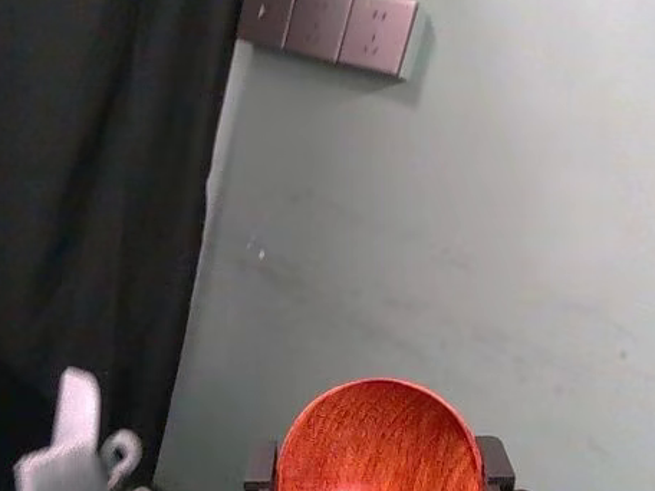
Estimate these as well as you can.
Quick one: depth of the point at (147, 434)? 36.6 inches
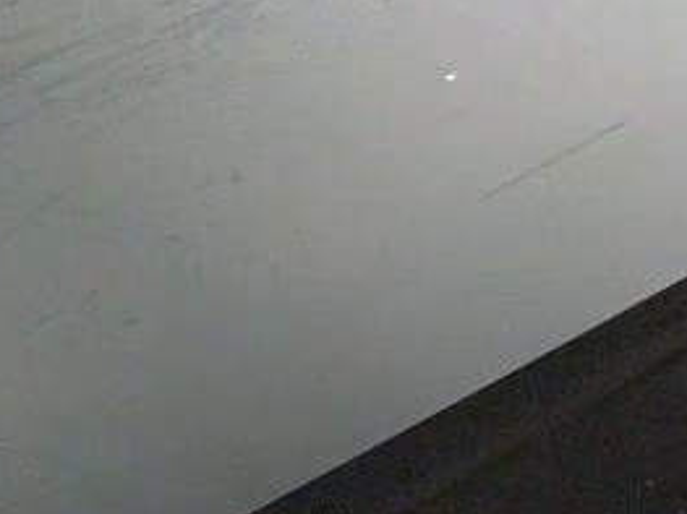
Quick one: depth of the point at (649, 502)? 12.9 inches
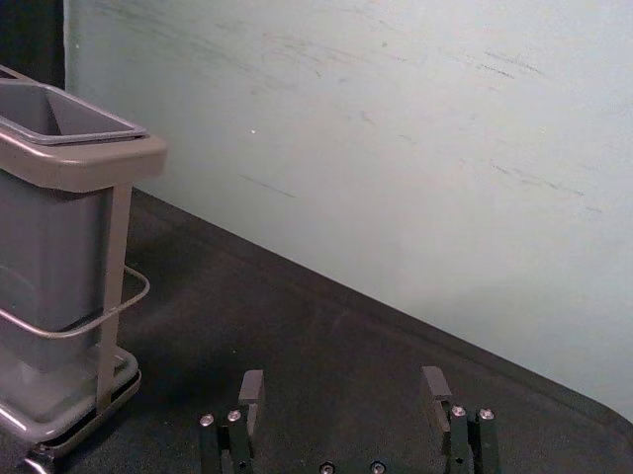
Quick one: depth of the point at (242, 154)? 29.0 inches
